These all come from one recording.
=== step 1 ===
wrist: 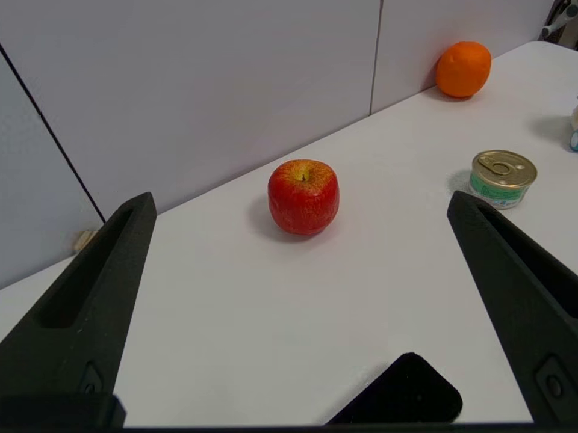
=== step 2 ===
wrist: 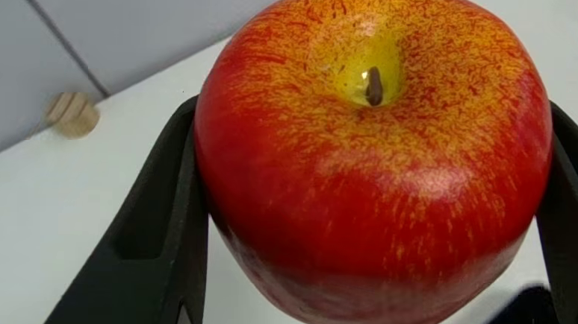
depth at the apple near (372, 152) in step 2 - 7.6cm
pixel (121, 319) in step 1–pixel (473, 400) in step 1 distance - 31.5cm
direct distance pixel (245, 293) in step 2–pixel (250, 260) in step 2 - 23.7cm
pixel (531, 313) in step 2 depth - 25.0cm
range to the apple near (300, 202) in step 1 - 39.5cm
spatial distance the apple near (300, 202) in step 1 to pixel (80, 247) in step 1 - 25.8cm
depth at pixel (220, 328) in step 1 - 37.2cm
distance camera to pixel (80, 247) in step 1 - 43.6cm
